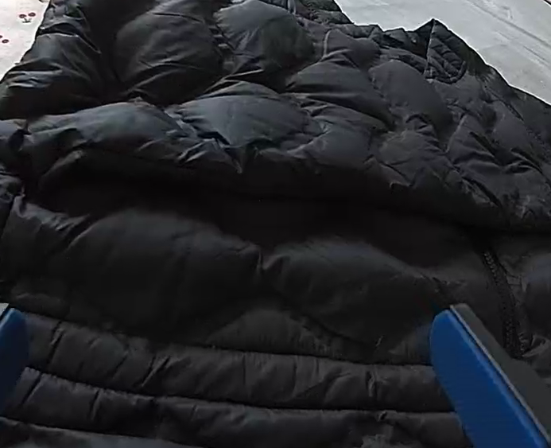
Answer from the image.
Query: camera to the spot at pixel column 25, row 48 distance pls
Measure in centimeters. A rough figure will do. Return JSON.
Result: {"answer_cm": 29}
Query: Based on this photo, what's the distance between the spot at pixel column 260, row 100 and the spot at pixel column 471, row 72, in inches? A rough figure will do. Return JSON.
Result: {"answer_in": 12}
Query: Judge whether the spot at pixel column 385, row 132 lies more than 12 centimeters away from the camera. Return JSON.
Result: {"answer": true}
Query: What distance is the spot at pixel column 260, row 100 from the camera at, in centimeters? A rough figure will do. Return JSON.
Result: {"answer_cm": 25}
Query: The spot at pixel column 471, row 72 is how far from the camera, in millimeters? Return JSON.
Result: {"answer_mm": 443}
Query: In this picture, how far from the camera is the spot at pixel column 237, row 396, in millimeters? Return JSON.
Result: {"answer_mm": 166}
